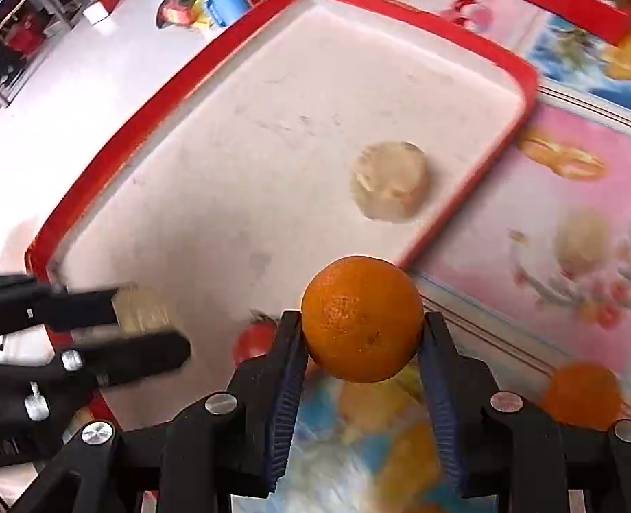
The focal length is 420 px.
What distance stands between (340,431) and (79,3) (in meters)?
4.164

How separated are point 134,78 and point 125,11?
102.1cm

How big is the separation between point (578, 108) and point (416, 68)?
10.5 centimetres

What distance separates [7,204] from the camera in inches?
74.75

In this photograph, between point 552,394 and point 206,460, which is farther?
point 552,394

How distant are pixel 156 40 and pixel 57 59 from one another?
1.268m

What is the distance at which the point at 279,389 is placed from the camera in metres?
0.089

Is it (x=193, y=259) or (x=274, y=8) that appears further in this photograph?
(x=274, y=8)

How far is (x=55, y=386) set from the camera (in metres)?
0.114

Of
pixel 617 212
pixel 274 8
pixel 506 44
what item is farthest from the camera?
pixel 274 8

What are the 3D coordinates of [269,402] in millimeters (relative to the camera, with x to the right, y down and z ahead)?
(-10, 31, 85)

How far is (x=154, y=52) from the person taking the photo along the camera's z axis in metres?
1.896

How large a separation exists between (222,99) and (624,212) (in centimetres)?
26.7

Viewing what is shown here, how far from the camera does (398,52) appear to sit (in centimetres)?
25.2

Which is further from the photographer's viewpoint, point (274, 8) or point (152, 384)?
point (274, 8)

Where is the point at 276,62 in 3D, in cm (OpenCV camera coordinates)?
(-3.0, -13.8, 28.1)

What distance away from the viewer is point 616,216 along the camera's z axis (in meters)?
0.174

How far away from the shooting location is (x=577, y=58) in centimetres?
21.4

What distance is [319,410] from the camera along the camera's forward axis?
194 mm

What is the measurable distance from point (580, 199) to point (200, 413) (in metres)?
0.200

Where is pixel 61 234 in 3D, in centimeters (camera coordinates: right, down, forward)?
(-18.7, -1.2, 26.9)

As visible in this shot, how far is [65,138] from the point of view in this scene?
1892mm

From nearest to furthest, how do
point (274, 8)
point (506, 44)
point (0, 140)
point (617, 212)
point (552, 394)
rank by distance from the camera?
point (552, 394), point (617, 212), point (506, 44), point (274, 8), point (0, 140)
